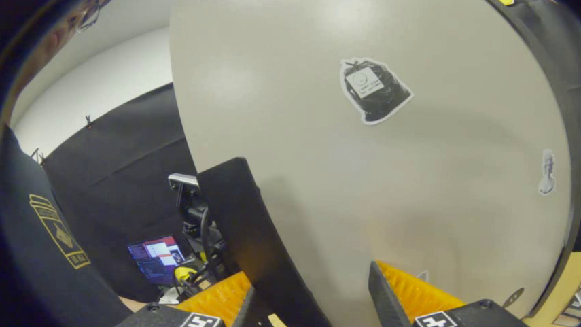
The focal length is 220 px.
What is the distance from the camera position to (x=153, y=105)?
1224 millimetres

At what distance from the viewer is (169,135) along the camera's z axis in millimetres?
1247

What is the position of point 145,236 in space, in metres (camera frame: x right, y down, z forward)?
(-0.833, 0.418, 0.998)

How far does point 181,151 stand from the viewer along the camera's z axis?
1.264 meters

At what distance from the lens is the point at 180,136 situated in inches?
50.69

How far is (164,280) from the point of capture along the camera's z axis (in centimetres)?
96.5

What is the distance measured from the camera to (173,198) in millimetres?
1158

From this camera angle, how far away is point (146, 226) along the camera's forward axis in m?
1.022

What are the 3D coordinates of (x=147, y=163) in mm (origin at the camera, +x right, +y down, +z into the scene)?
(-837, -37, 1124)

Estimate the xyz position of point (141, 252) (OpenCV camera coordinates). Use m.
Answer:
(-0.857, 0.509, 0.947)

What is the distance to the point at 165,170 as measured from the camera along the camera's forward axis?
1175 mm

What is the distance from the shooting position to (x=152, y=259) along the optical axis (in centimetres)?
96.6
